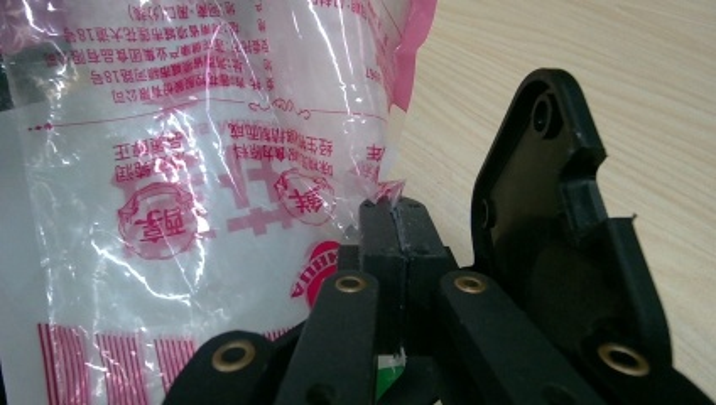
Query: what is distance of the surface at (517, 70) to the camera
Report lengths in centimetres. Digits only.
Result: 28.2
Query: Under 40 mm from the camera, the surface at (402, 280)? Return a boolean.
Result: false
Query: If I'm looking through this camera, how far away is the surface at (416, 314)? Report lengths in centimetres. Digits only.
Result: 8.4
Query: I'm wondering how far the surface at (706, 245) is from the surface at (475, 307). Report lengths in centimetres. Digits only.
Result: 21.7
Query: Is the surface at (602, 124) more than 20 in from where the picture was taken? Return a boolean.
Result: false
